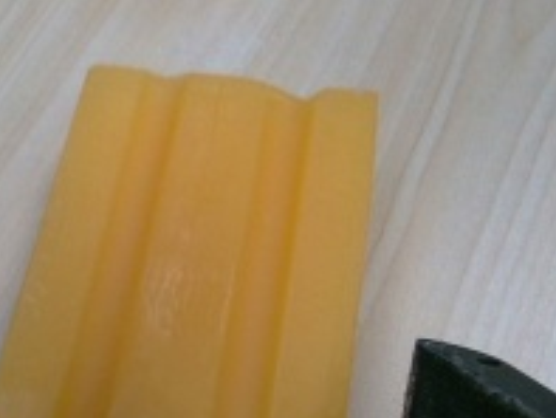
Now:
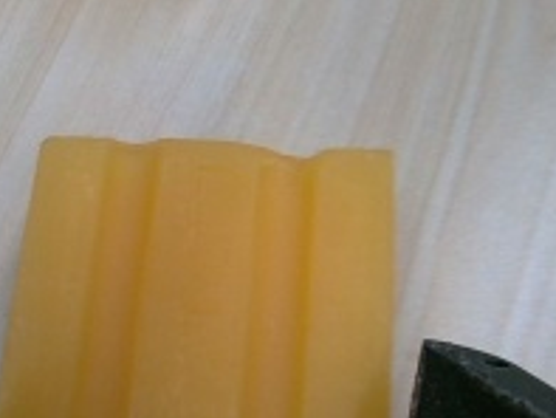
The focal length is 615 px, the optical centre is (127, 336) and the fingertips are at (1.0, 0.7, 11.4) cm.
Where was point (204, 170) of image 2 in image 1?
[221, 100]
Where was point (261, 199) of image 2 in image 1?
[266, 126]
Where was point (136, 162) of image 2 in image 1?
[165, 92]
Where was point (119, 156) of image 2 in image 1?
[151, 86]
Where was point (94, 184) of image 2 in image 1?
[127, 108]
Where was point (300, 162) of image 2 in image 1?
[301, 102]
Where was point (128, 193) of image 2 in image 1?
[155, 119]
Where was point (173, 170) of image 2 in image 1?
[195, 99]
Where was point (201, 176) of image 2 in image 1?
[218, 105]
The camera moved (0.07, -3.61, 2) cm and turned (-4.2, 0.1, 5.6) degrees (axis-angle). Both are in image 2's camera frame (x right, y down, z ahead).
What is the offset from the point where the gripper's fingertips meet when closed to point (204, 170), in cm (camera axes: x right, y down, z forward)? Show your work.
In image 1: (221, 100)
Lens distortion: small
With the camera's turn undone = (221, 100) rotated by (4.2, -0.1, -5.6) degrees = (196, 38)
Shift in y = 38 - 170 = -132 px
Pixels from centre = 38 - 336 = -298 px
Depth = (focal length * move down - pixels from centre * move ahead) / shift = (615 * (-3.61) - (-298) * 2) / (-132) = (-2220.15 - (-596)) / (-132) = -1624.15 / (-132) = 12.3 cm
Right of the camera = (x - centre x) * depth / focal length = (204 - 127) * 12.3 / 615 = 1.5 cm
Down from the camera = (y - centre y) * depth / focal length = (170 - 336) * 12.3 / 615 = -3.3 cm
From the fingertips = (right, down, depth) - fingertips = (1.5, -3.3, 12.3) - (1.0, 0.7, 11.4) = (0.5, -4.0, 0.9) cm
Between the fingers? no
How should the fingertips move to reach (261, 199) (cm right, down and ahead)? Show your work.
In image 1: (266, 126)
Lens distortion: small
With the camera's turn undone = (266, 126) rotated by (4.2, -0.1, -5.6) degrees = (245, 61)
Shift in y = 61 - 199 = -138 px
Pixels from centre = 61 - 336 = -275 px
Depth = (focal length * move down - pixels from centre * move ahead) / shift = (615 * (-3.61) - (-275) * 2) / (-138) = (-2220.15 - (-550)) / (-138) = -1670.15 / (-138) = 12.1 cm
Right of the camera = (x - centre x) * depth / focal length = (261 - 127) * 12.1 / 615 = 2.6 cm
Down from the camera = (y - centre y) * depth / focal length = (199 - 336) * 12.1 / 615 = -2.7 cm
From the fingertips = (right, down, depth) - fingertips = (2.6, -2.7, 12.1) - (1.0, 0.7, 11.4) = (1.6, -3.4, 0.7) cm
Between the fingers? no
